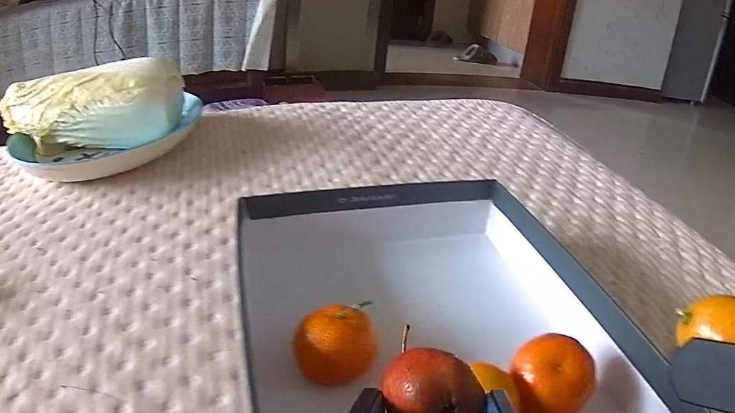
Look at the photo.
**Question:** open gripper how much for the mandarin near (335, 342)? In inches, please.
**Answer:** About 1.5 inches

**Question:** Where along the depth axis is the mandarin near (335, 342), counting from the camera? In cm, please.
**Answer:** About 22.4 centimeters

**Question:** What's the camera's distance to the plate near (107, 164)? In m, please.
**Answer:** About 0.361 meters

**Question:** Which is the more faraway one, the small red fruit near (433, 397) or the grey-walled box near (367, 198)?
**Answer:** The grey-walled box

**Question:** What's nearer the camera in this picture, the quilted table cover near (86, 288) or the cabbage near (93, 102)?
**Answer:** The quilted table cover

